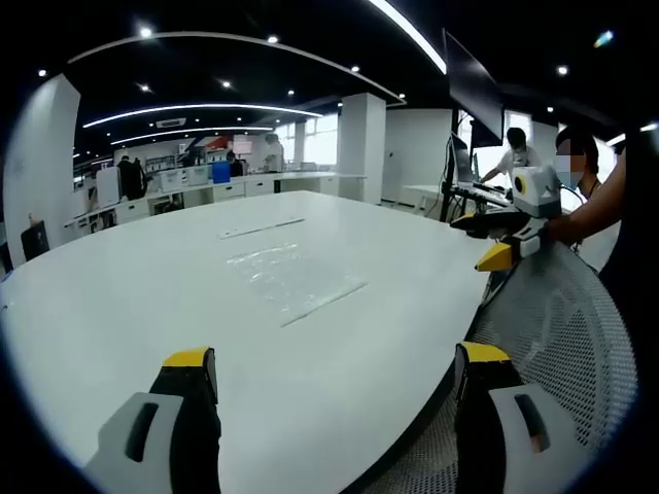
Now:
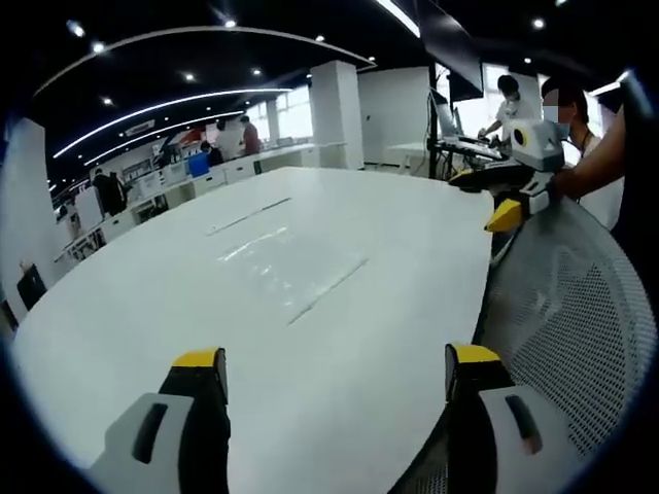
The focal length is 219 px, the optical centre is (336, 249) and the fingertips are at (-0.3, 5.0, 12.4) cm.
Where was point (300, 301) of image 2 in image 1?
[297, 309]
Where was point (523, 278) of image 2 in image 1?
[511, 317]
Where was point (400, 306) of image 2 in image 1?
[390, 327]
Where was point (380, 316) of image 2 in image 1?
[370, 333]
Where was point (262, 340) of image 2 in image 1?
[256, 338]
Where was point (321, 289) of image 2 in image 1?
[320, 302]
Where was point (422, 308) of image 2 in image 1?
[410, 332]
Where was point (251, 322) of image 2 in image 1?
[249, 321]
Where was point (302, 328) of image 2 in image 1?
[297, 335]
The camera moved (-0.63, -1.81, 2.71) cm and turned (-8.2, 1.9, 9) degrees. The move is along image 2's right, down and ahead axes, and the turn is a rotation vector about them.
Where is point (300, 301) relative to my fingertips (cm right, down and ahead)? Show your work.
Match in image 1: (297, 309)
Lens distortion: too large to triangulate
Depth by eye ≈ 28.1 cm
Right of the camera ≈ -4.7 cm
Down from the camera ≈ 6.9 cm
Offset = (right, down, depth) - fingertips = (-4.7, 6.9, 28.1) - (-0.3, 5.0, 12.4) = (-4.4, 1.9, 15.7) cm
Between the fingers? no
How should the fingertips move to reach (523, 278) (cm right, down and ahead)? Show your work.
Match in image 1: (511, 317)
Lens distortion: too large to triangulate
Depth by eye ≈ 20.0 cm
Right of the camera ≈ 23.8 cm
Down from the camera ≈ 3.7 cm
Offset = (right, down, depth) - fingertips = (23.8, 3.7, 20.0) - (-0.3, 5.0, 12.4) = (24.1, -1.3, 7.6) cm
Between the fingers? no
